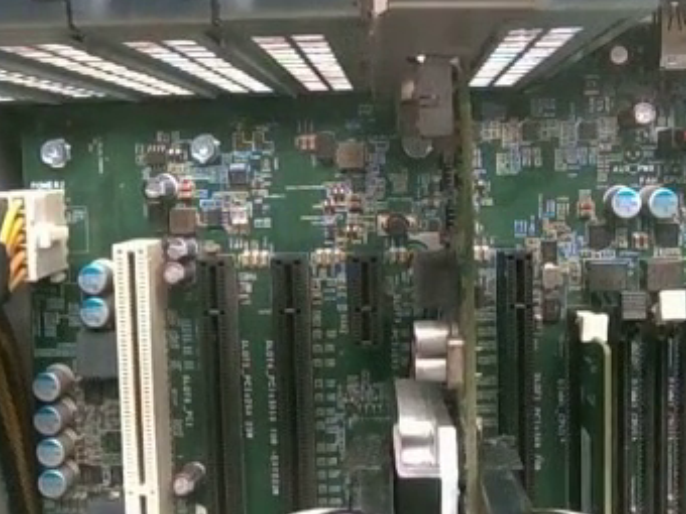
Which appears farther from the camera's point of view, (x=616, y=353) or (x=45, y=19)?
(x=616, y=353)

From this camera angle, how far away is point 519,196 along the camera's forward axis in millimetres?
216

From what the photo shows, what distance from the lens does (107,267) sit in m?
0.222

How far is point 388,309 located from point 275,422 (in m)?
0.045

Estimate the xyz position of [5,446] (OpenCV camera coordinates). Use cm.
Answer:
(-9.2, 5.1, 22.3)

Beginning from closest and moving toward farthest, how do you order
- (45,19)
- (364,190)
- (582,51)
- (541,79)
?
(45,19)
(582,51)
(541,79)
(364,190)

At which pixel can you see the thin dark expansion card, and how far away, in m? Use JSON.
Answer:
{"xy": [430, 474], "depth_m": 0.138}

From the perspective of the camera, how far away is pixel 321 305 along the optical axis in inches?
8.80

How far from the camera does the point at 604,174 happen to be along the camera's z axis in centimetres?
21.3

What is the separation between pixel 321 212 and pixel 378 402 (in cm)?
5.5

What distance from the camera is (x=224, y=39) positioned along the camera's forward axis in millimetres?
122

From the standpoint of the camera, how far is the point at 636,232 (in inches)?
8.42

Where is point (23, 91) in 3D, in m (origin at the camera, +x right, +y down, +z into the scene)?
(-0.075, -0.039, 0.190)

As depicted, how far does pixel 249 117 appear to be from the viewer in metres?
0.219

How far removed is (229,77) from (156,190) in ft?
0.174

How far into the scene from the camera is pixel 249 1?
108 mm

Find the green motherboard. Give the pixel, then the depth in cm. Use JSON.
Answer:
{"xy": [335, 212], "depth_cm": 22.0}

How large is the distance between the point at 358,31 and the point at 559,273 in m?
0.119

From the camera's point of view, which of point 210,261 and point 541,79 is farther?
point 210,261
